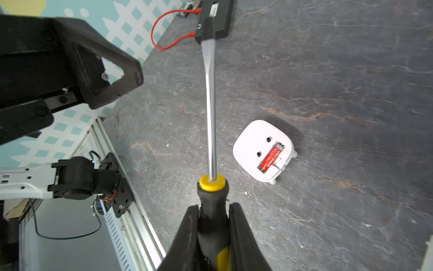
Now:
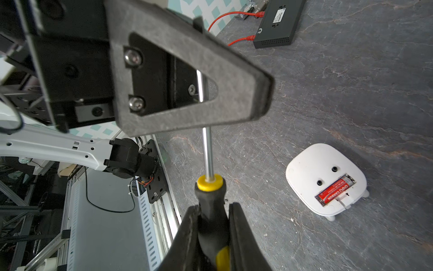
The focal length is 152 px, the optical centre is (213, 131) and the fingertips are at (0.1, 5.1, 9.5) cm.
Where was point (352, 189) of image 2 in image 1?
[283, 153]
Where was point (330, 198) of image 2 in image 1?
[268, 165]
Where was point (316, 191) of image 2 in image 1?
[257, 162]
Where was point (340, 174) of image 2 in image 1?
[273, 143]
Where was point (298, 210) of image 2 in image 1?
[249, 183]
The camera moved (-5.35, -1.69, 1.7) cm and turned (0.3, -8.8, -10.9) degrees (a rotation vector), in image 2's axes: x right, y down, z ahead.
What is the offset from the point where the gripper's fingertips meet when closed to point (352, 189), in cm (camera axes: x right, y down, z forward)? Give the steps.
Match in image 1: (283, 153)
Lens distortion: small
Corrected for the turn = (283, 153) rotated by (-0.3, 8.8, 10.9) degrees = (307, 172)
Shift in x = 307 - 352 = -45 px
Pixels from centre = 307 - 213 = 94 px
Depth = (focal length * move right - pixels from centre * move ahead) / shift = (152 * (-5.35) - 94 * 1.7) / (-45) = (-813.2 - 159.8) / (-45) = -973 / (-45) = 21.6 cm
Right of the camera ~ 20.0 cm
Down from the camera ~ 7.8 cm
From the fingertips = (right, down, depth) - fingertips = (20.0, 7.8, 21.6) - (0.1, 5.1, 9.5) = (19.9, 2.7, 12.1) cm
Is that point where the fingertips would close? no
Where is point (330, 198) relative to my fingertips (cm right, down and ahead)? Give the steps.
Match in image 1: (268, 165)
Lens distortion: small
Corrected for the turn = (268, 165) rotated by (-0.3, 8.8, 10.9) degrees = (288, 181)
Shift in x = 288 - 330 = -42 px
Pixels from centre = 288 - 213 = 75 px
Depth = (focal length * move right - pixels from centre * move ahead) / shift = (152 * (-5.35) - 75 * 1.7) / (-42) = (-813.2 - 127.5) / (-42) = -940.7 / (-42) = 22.4 cm
Right of the camera ~ 17.3 cm
Down from the camera ~ 9.3 cm
From the fingertips = (right, down, depth) - fingertips = (17.3, 9.3, 22.4) - (0.1, 5.1, 9.5) = (17.2, 4.2, 12.9) cm
Is that point where the fingertips would close? no
